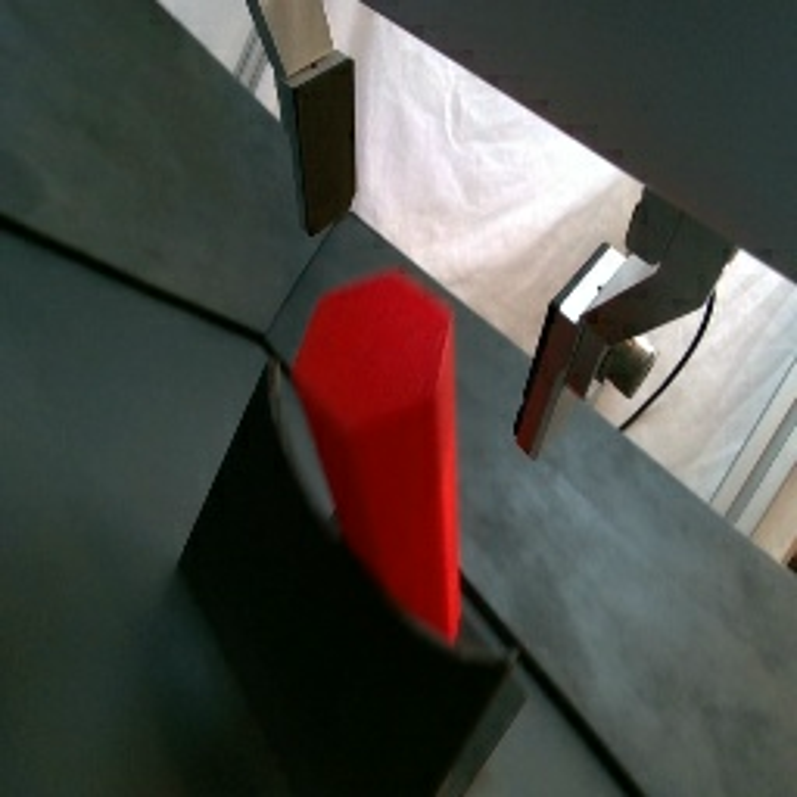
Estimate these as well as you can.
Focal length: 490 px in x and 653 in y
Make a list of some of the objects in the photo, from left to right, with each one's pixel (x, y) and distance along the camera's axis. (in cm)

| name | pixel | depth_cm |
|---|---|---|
| black curved holder | [347, 692] | 15.4 |
| red hexagonal block | [375, 365] | 11.7 |

